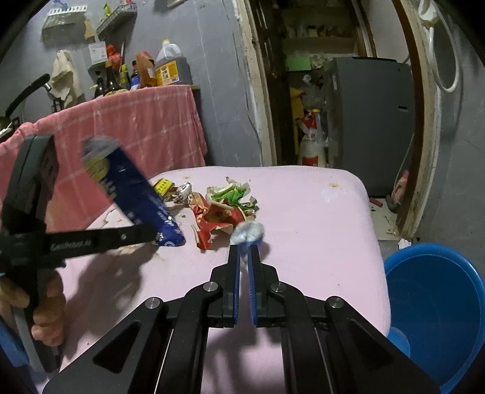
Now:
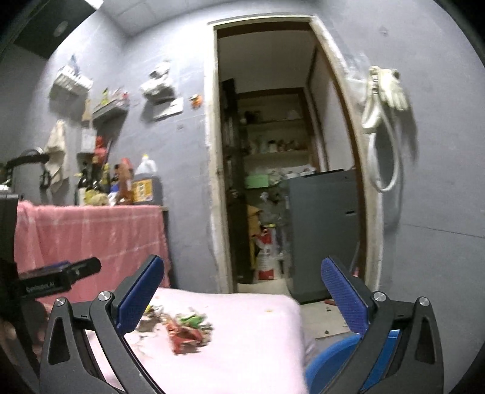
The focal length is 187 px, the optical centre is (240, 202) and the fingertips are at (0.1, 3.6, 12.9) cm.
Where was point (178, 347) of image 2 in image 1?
[207, 238]
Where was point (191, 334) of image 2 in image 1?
[226, 216]
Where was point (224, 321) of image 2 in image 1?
[273, 195]
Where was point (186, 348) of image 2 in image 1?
[218, 239]
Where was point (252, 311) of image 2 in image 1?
[310, 184]
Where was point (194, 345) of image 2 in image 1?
[230, 233]
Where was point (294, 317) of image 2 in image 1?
[364, 198]
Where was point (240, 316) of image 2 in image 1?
[295, 190]
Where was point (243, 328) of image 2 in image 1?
[301, 205]
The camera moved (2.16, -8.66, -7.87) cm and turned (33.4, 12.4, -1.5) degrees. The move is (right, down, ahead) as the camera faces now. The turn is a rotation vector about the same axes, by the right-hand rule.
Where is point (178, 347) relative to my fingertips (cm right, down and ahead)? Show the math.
Same point in image 1: (207, 238)
Lens distortion: too large to triangulate
Depth by eye ≈ 19.1 cm
Right of the camera ≈ -8.6 cm
Down from the camera ≈ 20.2 cm
Offset = (right, down, depth) - fingertips = (-8.6, 20.2, 19.1) - (0.1, 3.6, 12.9) = (-8.7, 16.6, 6.2) cm
Between the fingers? no
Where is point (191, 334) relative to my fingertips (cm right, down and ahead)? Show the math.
Same point in image 1: (226, 216)
Lens distortion: too large to triangulate
Depth by eye ≈ 22.0 cm
Right of the camera ≈ -7.4 cm
Down from the camera ≈ 19.7 cm
Offset = (right, down, depth) - fingertips = (-7.4, 19.7, 22.0) - (0.1, 3.6, 12.9) = (-7.5, 16.1, 9.1) cm
Between the fingers? no
